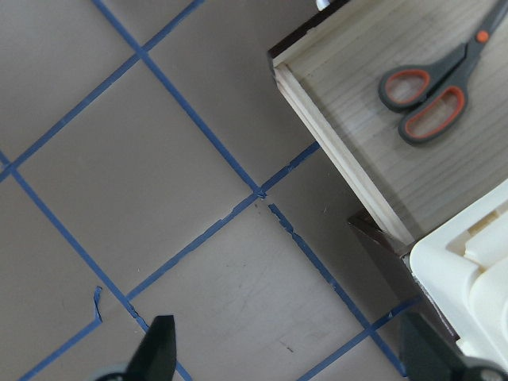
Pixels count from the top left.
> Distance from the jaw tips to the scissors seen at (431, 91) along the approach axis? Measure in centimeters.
Roughly 20.3 cm ahead of the tips.
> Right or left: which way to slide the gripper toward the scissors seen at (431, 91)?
Should be right.
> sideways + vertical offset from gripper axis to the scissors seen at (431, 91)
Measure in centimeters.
You'd move 15.4 cm to the right and 13.2 cm up.
